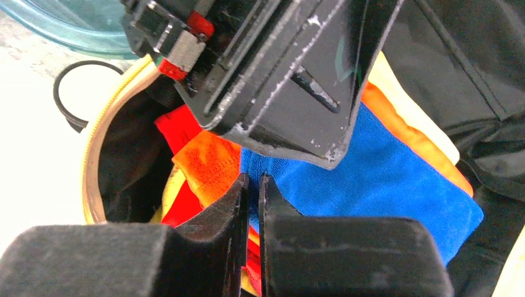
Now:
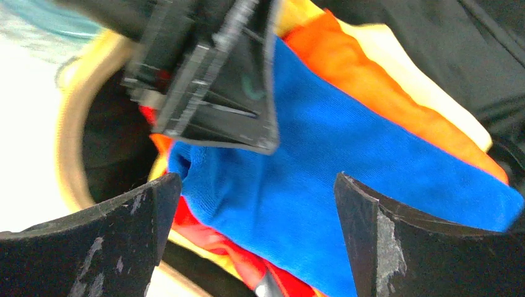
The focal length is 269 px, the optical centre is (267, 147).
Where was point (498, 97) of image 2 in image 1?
[462, 119]
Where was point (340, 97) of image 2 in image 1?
hidden
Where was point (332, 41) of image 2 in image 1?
hidden
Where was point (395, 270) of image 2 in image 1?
on the gripper
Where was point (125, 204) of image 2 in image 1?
on the gripper
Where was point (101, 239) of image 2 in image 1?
on the gripper
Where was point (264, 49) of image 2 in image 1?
moved
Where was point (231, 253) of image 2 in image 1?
hidden
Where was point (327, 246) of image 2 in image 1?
hidden
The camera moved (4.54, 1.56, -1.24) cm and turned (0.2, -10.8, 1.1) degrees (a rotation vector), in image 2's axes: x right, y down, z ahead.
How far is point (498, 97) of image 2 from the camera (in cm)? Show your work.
Same point in image 1: (462, 119)
Lens distortion: small
With the camera's turn undone = (462, 119) rotated by (-0.2, 10.8, -1.1) degrees = (552, 110)
Parallax in x = 552 − 498 = 54 px
Pixels from centre = 552 − 267 = 285 px
Depth = (focal length × move right − pixels from centre × move ahead) / parallax = (269 × 4.54 − 285 × (-1.24)) / 54 = (1221.26 − (-353.4)) / 54 = 1574.66 / 54 = 29.2 cm
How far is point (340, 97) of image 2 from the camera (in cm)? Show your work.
Same point in image 1: hidden, so can't triangulate
Estimated depth ≈ 22.2 cm
